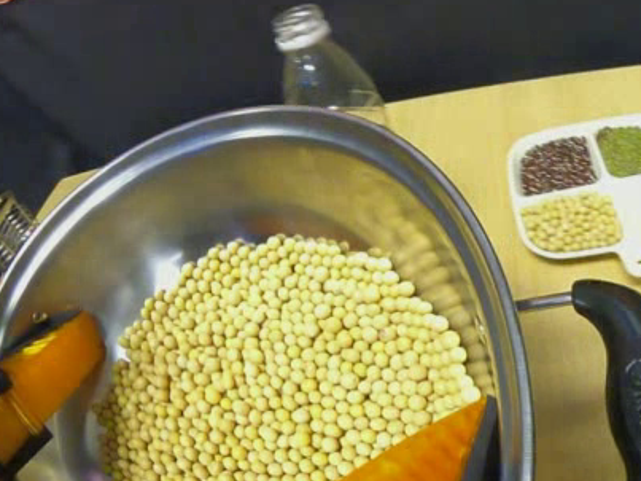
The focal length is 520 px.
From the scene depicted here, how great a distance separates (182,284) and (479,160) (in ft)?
1.068

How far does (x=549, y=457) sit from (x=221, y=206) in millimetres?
242

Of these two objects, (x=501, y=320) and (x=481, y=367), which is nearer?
(x=501, y=320)

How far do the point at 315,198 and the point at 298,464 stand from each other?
0.428ft

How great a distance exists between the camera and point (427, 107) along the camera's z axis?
58.6cm

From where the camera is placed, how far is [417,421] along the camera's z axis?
17.8 cm

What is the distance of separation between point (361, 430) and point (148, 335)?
13.2 cm

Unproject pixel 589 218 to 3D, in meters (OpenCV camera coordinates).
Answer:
(0.203, -0.017, 0.347)

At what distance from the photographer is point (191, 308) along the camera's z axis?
0.874 feet

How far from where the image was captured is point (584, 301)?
12.7 cm

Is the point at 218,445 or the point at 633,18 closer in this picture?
the point at 218,445

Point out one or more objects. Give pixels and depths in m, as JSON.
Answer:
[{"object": "round stainless-steel pot", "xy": [260, 223], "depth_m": 0.267}]

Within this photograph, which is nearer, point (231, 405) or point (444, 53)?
point (231, 405)

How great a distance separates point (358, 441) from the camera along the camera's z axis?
18.6 cm

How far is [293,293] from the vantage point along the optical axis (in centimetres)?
24.2

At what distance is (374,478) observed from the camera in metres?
0.106

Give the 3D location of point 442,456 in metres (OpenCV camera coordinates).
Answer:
(0.023, 0.058, 0.111)

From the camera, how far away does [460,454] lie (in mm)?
110
